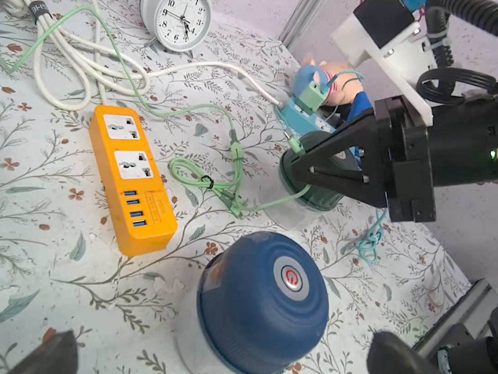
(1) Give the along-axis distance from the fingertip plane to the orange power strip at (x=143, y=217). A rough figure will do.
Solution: approximately 166 mm
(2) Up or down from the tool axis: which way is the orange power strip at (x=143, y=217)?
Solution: down
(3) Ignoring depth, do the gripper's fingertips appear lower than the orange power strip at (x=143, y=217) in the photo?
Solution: yes
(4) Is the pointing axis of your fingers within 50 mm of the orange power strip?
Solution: no
